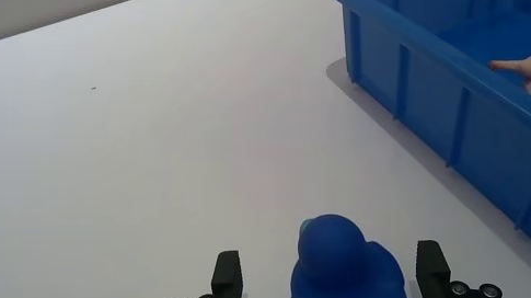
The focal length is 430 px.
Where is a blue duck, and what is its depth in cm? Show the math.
Pixel: (346, 287)
Edge pixels: (291, 279), (404, 283)
Size in pixels = √((404 - 291)² + (283 - 279)²) = 113 px
Real size ≈ 4.4 cm
Distance from the camera = focal length × real size / size in pixels = 430 × 4.4 / 113 = 16.7 cm
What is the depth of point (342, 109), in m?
0.28
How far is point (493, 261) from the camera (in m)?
0.19
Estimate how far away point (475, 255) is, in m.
0.19
